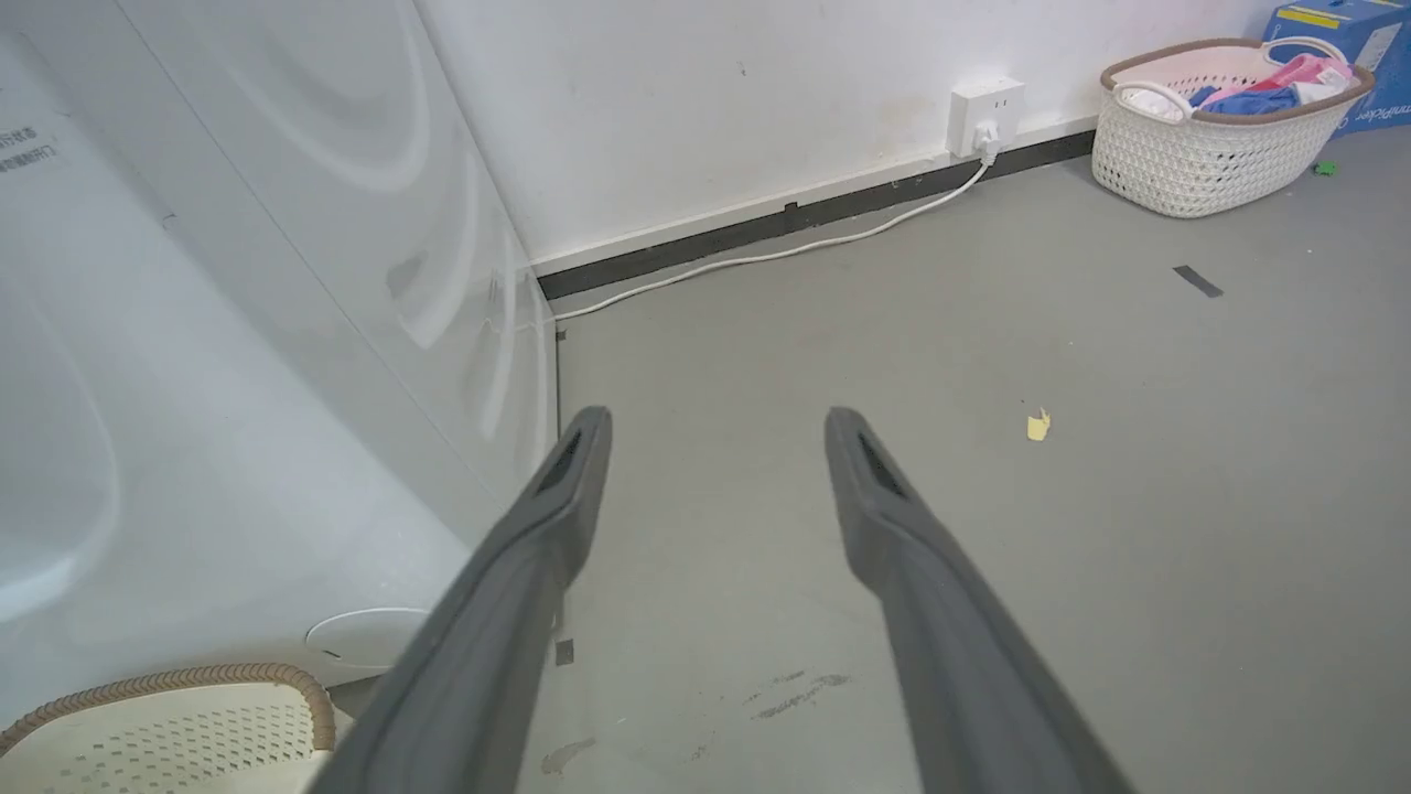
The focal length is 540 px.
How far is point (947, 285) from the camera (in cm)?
71.9
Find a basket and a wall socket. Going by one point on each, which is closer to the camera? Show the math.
Basket: pixel (1193, 167), depth ≈ 66.9 cm
Wall socket: pixel (987, 100), depth ≈ 74.7 cm
Depths: 66.9 < 74.7
Closer: basket
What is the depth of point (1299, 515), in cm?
43.7
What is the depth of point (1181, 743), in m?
0.357
